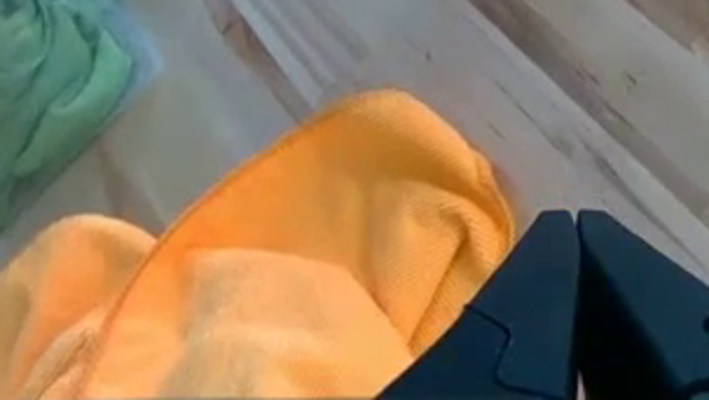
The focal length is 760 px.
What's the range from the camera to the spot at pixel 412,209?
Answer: 12.0 in
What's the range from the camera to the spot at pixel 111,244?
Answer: 15.3 in
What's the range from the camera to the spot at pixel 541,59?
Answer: 12.0 in
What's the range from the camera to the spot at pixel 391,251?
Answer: 12.0 in
